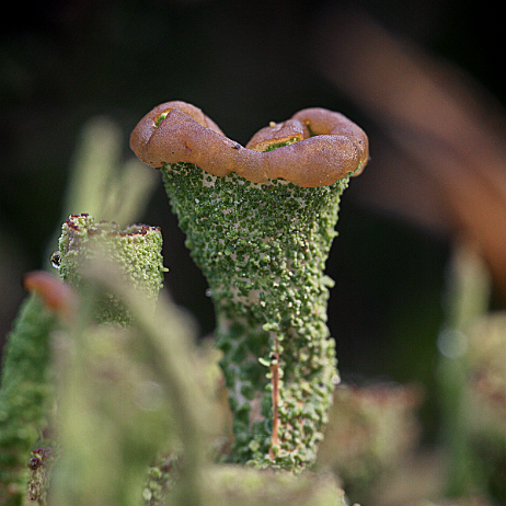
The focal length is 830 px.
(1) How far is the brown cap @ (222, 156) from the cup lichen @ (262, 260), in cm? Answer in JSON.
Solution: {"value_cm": 0.4}
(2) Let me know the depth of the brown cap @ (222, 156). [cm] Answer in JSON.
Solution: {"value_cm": 2.6}
